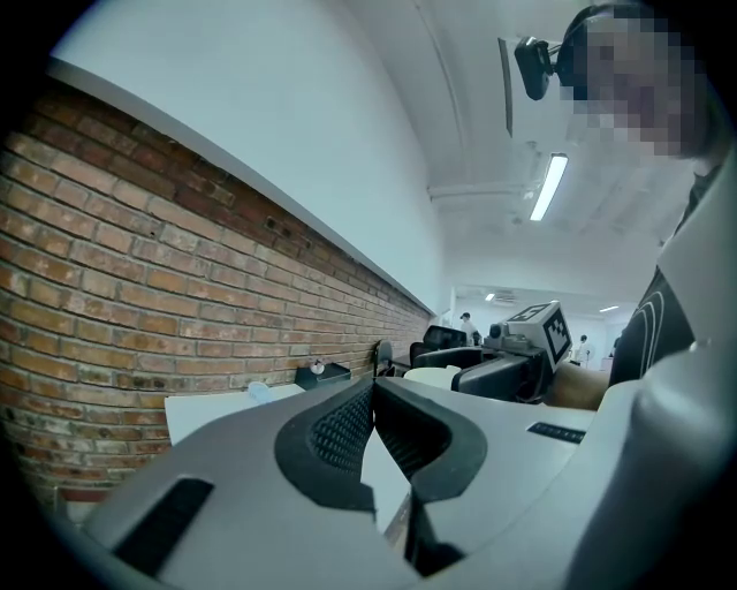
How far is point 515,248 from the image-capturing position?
102.02 inches

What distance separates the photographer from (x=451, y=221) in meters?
2.76

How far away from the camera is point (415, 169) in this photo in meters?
1.46

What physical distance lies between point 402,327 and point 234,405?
65.32 inches

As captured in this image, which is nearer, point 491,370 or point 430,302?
point 491,370

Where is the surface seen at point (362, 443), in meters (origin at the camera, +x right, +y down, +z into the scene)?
(-0.004, 0.089, 0.085)

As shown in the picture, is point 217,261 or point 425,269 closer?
point 217,261

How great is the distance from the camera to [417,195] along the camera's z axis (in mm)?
1546

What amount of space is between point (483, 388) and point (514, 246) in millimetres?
3707

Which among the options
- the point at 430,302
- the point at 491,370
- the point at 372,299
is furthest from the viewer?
the point at 430,302

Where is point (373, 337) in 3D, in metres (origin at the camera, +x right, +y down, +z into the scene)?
(0.032, 0.326, 1.310)

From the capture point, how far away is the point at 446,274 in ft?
10.66

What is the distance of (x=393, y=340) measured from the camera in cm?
166.3

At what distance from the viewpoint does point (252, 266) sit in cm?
52.4

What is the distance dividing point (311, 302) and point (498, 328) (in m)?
0.72

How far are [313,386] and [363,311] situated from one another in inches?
23.76

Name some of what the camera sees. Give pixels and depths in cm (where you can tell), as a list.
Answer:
- white lid [431, 376]
- strip light [548, 187]
- brick wall [137, 287]
- small black box [324, 373]: 73.3 cm
- white table [209, 413]

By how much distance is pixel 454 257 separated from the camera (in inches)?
125.71
